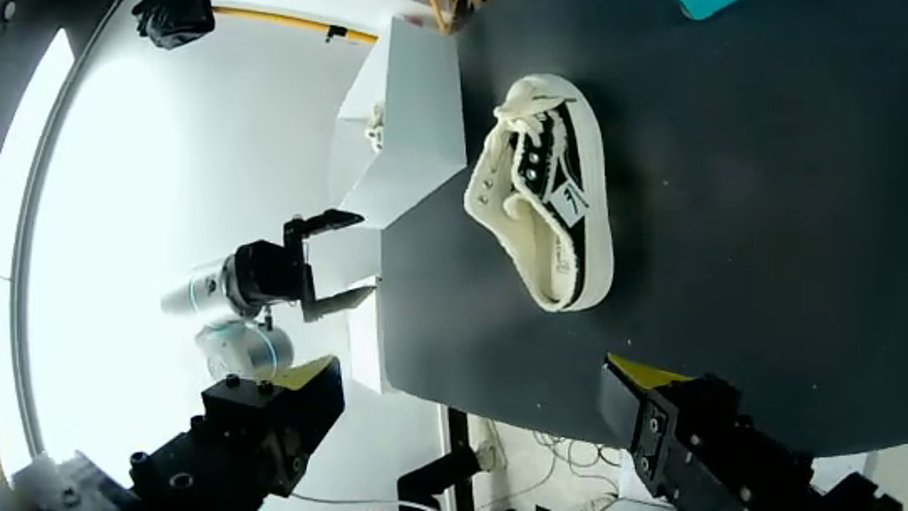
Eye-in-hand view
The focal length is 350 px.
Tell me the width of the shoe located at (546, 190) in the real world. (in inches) 5.4
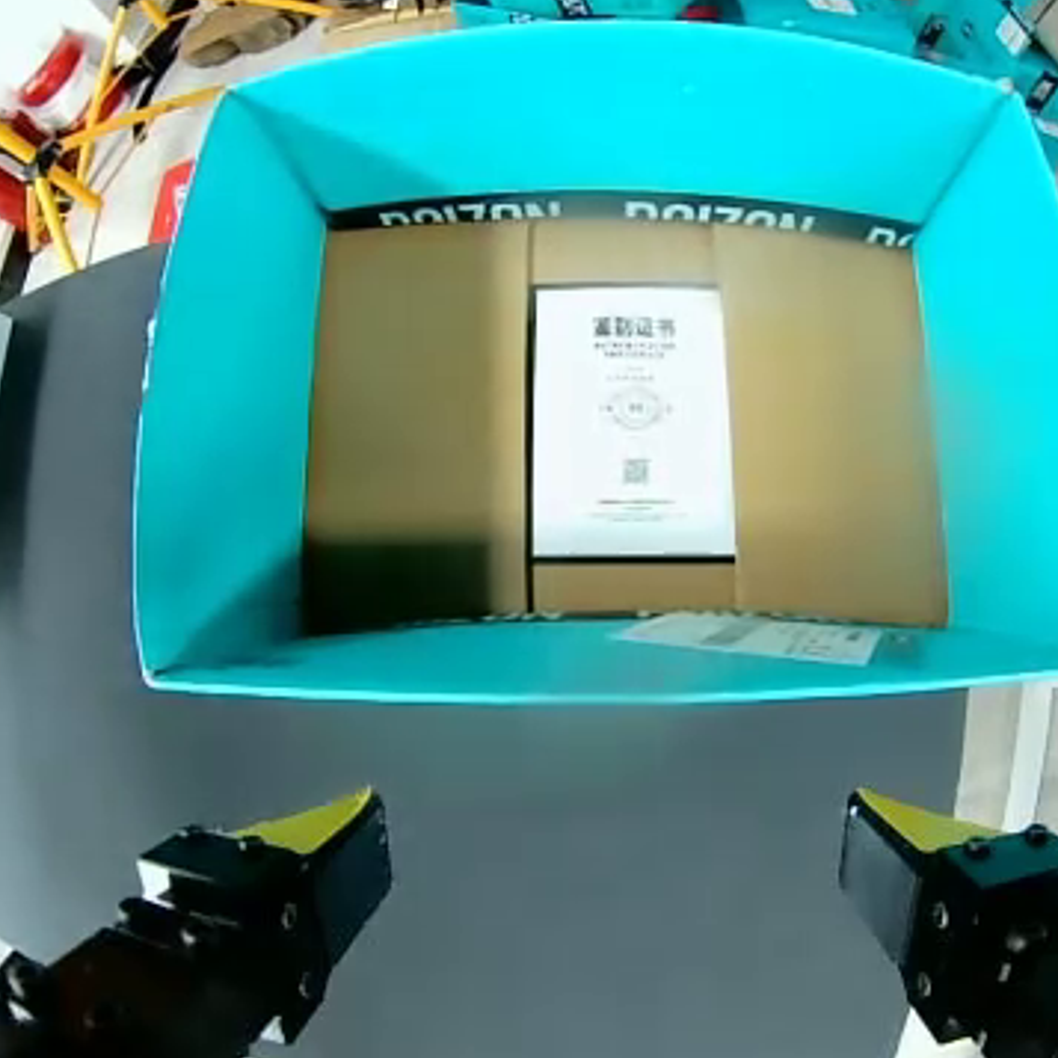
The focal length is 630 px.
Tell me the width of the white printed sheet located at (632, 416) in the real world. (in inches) 4.4
